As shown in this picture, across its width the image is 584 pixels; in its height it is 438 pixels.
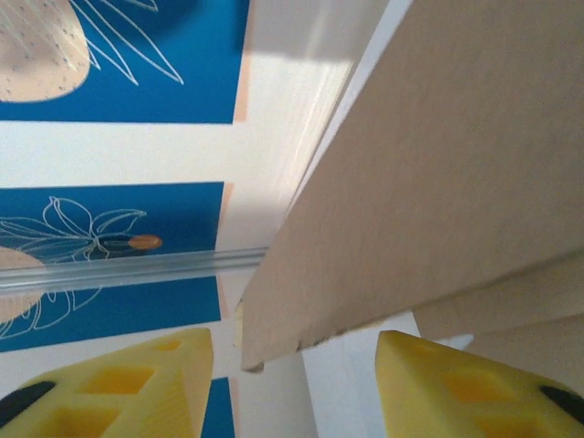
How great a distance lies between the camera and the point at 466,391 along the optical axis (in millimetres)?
72

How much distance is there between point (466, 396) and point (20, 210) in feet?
2.04

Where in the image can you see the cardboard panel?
(456, 164)

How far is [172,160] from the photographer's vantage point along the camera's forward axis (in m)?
0.49

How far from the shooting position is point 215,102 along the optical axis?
1.373ft

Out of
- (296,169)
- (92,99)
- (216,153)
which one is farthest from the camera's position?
(296,169)

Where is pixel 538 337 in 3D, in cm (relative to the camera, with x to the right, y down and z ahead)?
(14.7, 7.0, 21.0)

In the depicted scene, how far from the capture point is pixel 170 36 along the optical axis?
337 mm

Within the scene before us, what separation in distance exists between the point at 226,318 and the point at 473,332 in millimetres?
558

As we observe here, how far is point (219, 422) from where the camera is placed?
0.64m

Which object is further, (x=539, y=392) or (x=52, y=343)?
(x=52, y=343)

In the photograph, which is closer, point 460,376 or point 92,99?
point 460,376

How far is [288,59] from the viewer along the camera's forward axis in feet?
1.26

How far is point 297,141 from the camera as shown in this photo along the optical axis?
20.08 inches

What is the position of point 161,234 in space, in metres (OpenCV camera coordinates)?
(-0.239, 0.028, 0.662)

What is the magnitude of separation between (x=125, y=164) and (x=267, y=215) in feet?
0.91

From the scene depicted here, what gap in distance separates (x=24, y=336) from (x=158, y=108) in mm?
519

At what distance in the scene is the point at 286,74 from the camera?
402 millimetres
